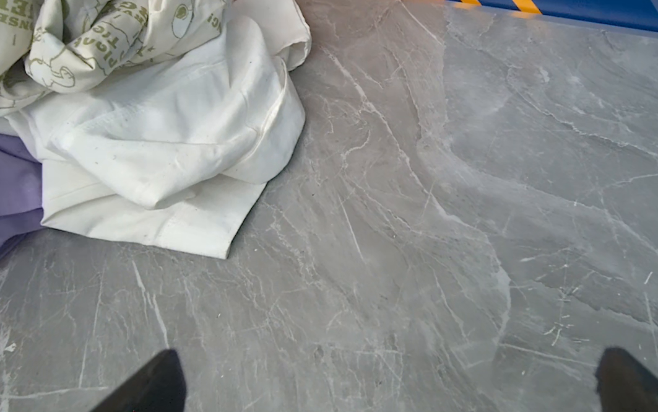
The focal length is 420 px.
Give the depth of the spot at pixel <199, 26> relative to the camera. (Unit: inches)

12.6 in

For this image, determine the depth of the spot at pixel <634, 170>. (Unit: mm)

332 mm

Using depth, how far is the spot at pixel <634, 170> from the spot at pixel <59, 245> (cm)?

50.9 cm

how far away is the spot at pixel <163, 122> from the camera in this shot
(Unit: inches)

13.4 in

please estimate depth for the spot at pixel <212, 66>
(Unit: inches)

13.3 in

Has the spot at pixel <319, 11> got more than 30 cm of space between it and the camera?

Yes

